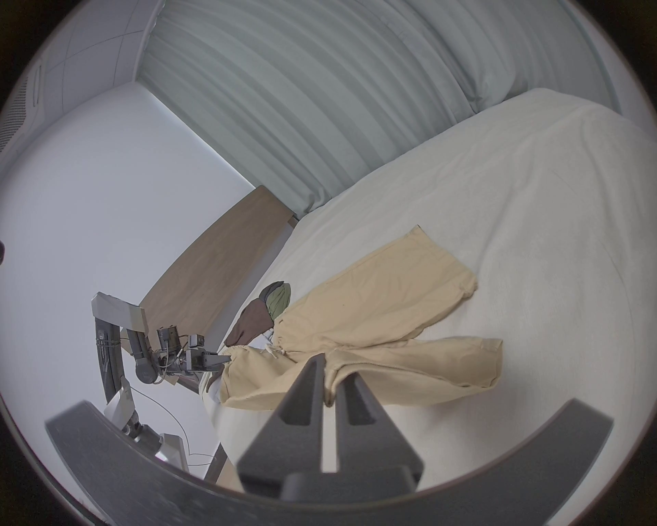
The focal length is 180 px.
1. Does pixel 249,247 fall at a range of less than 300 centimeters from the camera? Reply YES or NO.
YES
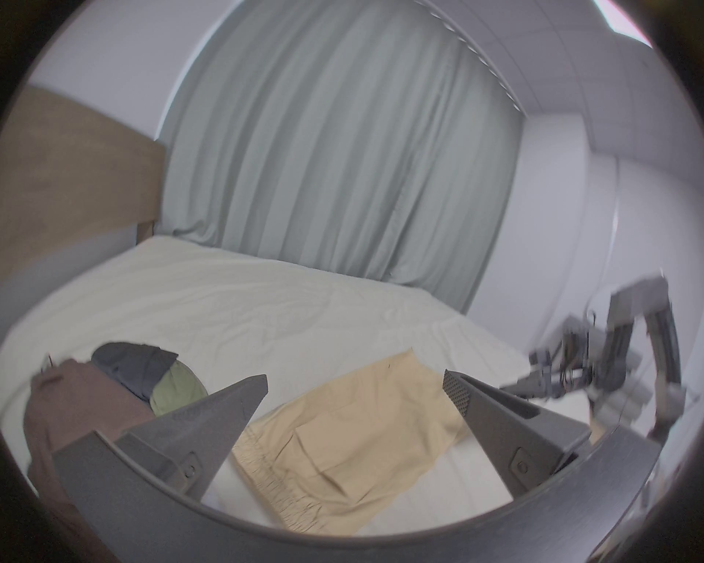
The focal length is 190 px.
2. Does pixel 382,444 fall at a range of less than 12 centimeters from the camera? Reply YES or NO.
NO
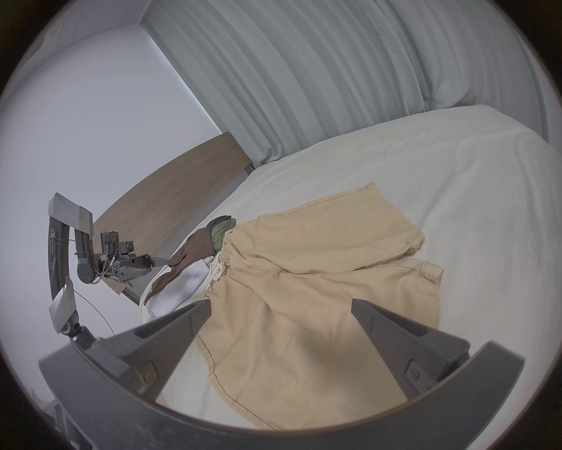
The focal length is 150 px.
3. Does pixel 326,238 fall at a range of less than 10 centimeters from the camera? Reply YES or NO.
NO
